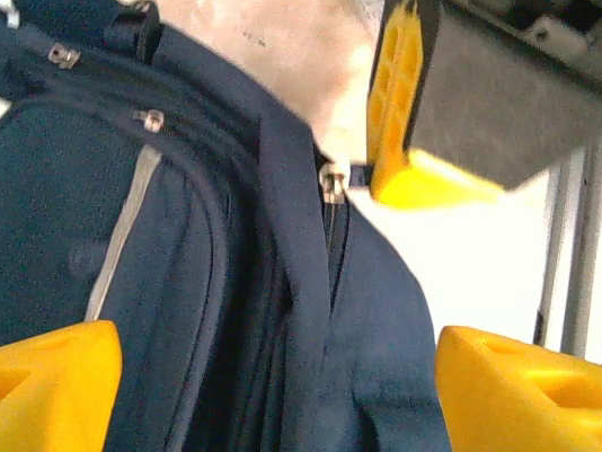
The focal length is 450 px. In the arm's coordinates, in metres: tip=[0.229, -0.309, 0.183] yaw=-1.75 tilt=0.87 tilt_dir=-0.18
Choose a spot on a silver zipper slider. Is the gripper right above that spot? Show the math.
Silver zipper slider: pixel (63, 56)
Spot straight below the gripper: (275, 367)
Offset right in the image ≈ -0.112 m
Offset up in the image ≈ 0.146 m
Image right, in the arm's axes = (cos(yaw), sin(yaw)) = (cos(-1.75), sin(-1.75)) = (-0.178, -0.984)
Image up, in the arm's axes = (-sin(yaw), cos(yaw)) = (0.984, -0.178)
Move = offset right × image right + offset up × image up = -0.112 × (-0.178, -0.984) + 0.146 × (0.984, -0.178) = (0.164, 0.084) m
Target = tip + move = (0.229, -0.309) + (0.164, 0.084) = (0.393, -0.225) m
Distance to move = √(0.164² + 0.084²) = 0.184 m
Lined up (within 0.02 m)? 0.184 ≥ 0.02, so no
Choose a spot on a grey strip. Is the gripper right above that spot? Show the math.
Grey strip: pixel (149, 158)
Spot straight below the gripper: (275, 367)
Offset right in the image ≈ -0.048 m
Offset up in the image ≈ 0.071 m
Image right, in the arm's axes = (cos(yaw), sin(yaw)) = (cos(-1.75), sin(-1.75)) = (-0.178, -0.984)
Image up, in the arm's axes = (-sin(yaw), cos(yaw)) = (0.984, -0.178)
Move = offset right × image right + offset up × image up = -0.048 × (-0.178, -0.984) + 0.071 × (0.984, -0.178) = (0.078, 0.035) m
Target = tip + move = (0.229, -0.309) + (0.078, 0.035) = (0.307, -0.274) m
Distance to move = √(0.078² + 0.035²) = 0.085 m
Lined up (within 0.02 m)? 0.085 ≥ 0.02, so no
